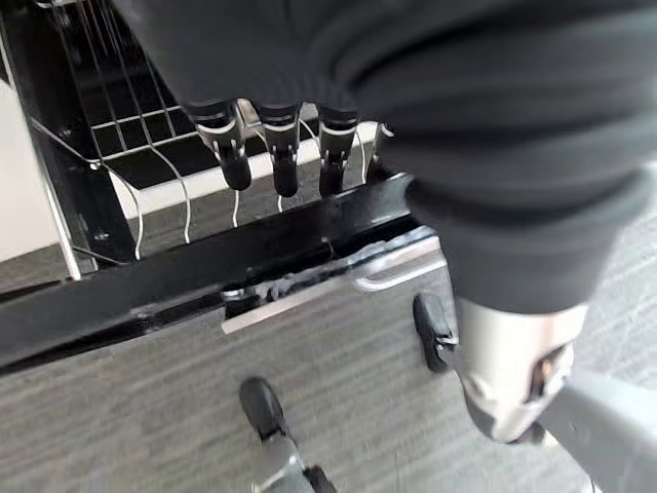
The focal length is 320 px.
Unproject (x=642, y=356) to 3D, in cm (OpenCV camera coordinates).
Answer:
(83.8, 25.3, 87.3)

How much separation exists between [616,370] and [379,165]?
106.6cm

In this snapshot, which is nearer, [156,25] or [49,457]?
[156,25]

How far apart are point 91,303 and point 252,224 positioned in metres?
0.06

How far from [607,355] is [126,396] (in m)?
1.16

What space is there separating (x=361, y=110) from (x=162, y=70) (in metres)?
0.06

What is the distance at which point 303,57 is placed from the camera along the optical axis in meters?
0.07

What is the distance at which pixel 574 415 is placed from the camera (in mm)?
302

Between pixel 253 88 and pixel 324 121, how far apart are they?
5.2 centimetres

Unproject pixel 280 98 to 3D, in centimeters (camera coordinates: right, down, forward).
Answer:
(-1.5, -4.6, 8.9)

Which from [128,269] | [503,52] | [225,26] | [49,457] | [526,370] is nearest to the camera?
[503,52]

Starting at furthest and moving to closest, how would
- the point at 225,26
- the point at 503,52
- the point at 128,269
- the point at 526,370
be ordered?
the point at 128,269
the point at 526,370
the point at 225,26
the point at 503,52

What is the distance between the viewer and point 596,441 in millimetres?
282

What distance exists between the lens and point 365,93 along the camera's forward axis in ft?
0.21

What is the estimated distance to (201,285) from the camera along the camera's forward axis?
4.86 inches

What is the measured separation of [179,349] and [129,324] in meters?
0.63

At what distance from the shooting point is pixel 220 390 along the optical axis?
0.68 meters

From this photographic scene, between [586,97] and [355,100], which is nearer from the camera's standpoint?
[586,97]

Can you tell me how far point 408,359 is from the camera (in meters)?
0.75

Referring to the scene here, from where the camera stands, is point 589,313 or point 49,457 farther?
point 589,313

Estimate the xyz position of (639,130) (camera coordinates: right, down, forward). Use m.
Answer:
(0.043, -0.019, 0.045)

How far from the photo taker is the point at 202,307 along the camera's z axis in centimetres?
12.6

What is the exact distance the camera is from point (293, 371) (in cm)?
70.8
